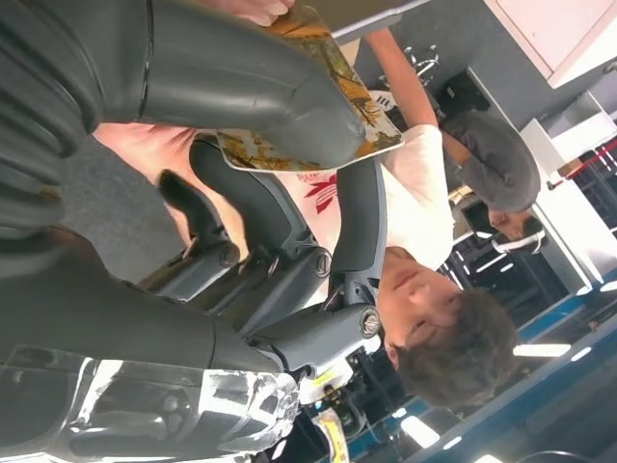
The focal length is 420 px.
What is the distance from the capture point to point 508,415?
2.871 metres

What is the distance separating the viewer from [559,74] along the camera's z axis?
547 mm

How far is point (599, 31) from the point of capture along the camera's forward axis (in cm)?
47.2

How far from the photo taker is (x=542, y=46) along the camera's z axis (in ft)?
1.805

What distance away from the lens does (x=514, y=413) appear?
112.79 inches

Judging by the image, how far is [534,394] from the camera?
284.2cm

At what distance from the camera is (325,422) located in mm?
1823

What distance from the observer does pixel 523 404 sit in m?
2.853
